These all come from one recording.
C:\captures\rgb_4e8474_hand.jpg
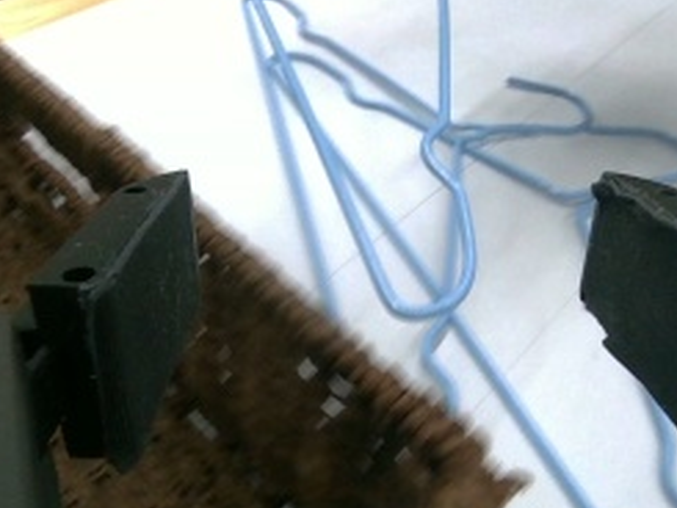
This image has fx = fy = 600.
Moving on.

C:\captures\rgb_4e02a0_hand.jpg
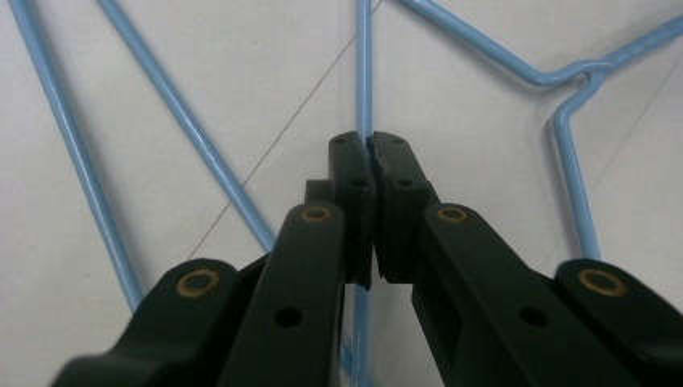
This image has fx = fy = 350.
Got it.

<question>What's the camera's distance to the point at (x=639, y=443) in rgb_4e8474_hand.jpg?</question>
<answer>approx. 238mm</answer>
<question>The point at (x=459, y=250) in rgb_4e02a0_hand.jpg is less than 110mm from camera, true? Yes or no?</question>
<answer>yes</answer>
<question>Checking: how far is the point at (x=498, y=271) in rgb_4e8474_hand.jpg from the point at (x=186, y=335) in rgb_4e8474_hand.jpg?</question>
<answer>approx. 216mm</answer>
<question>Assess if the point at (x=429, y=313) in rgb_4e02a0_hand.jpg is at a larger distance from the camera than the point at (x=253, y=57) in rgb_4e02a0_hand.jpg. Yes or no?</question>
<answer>no</answer>
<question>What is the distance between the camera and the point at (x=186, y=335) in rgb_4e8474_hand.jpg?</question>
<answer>approx. 106mm</answer>
